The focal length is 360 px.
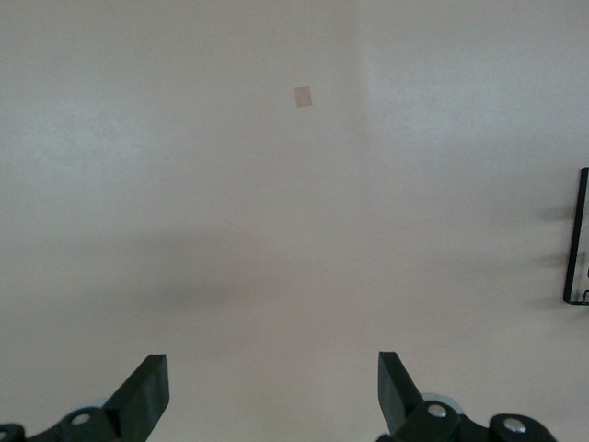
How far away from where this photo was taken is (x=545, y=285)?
1.939 ft

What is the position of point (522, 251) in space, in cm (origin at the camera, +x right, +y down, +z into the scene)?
(37.0, 4.4, 58.2)

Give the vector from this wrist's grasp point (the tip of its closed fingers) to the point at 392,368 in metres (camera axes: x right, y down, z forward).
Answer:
(0.046, -0.009, -0.032)

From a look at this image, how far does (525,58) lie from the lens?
1.746 ft

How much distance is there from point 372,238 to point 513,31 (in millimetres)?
373

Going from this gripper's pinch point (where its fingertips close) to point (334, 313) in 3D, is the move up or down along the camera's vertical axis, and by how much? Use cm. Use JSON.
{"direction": "down", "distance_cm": 8.7}

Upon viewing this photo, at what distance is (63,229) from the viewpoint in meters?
0.579

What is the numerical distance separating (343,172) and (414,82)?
0.172 meters

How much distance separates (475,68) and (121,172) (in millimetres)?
571

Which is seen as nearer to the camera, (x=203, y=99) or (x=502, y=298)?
(x=203, y=99)

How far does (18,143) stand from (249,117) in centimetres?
36.7

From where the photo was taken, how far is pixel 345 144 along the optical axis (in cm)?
55.5

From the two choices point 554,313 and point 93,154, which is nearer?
point 93,154

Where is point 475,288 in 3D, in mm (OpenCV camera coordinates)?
(297, 106, 593)

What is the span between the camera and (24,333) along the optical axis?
610 millimetres

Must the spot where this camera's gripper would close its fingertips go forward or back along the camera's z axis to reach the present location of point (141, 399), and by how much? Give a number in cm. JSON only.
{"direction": "back", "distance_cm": 4.0}

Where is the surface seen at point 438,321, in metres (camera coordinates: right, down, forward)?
(0.239, 0.164, 0.602)

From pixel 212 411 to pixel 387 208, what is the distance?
47.0cm

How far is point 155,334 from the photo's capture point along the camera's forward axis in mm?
609

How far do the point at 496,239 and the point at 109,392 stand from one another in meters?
0.714

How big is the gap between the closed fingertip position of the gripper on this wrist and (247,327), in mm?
462

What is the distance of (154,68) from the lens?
1.763 ft

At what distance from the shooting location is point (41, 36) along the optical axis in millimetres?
531

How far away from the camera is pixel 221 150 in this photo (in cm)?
55.7
